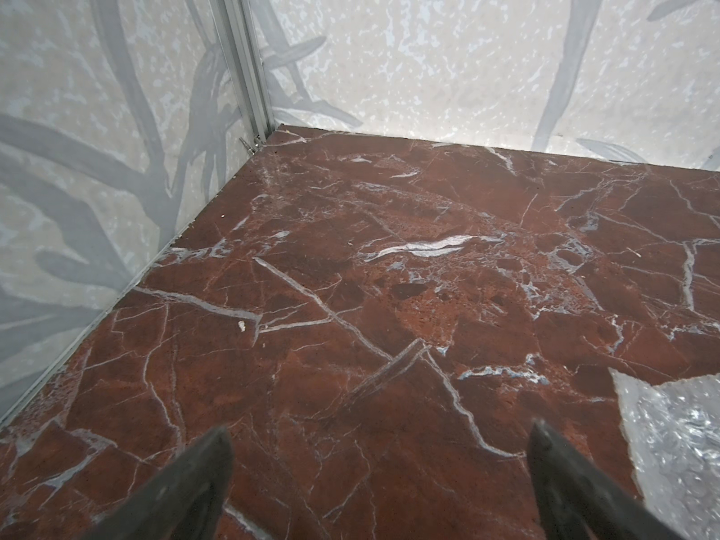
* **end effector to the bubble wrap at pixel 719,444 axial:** 4.4 centimeters
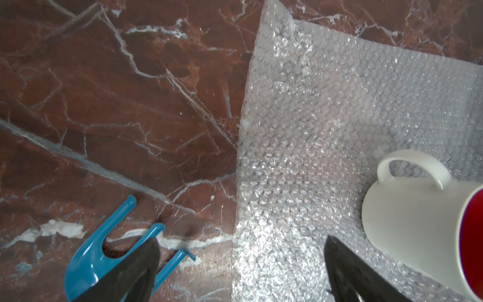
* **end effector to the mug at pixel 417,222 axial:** 3.9 centimeters
